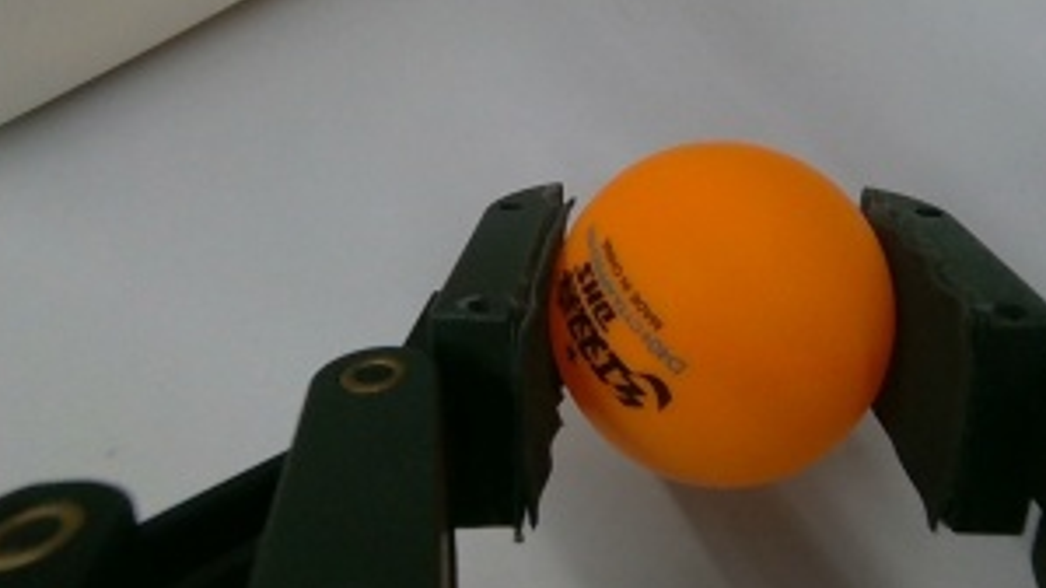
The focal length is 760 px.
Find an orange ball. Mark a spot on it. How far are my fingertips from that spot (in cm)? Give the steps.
Where the fingertips would meet: at (695, 233), depth: about 11.2 cm
Orange ball: at (722, 302), depth: about 6.2 cm
Ahead = object depth - fingertip depth = 6.2 - 11.2 = -5.0 cm
Right of the fingertips: about -0.2 cm
Down from the fingertips: about 0.3 cm
Straight-line distance = sqrt(ahead^2 + right^2 + down^2) = sqrt((-5.0)^2 + (-0.2)^2 + 0.3^2) = 5.0 cm
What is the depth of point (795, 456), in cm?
6.7
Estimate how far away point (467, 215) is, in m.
0.142
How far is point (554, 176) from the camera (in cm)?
14.5
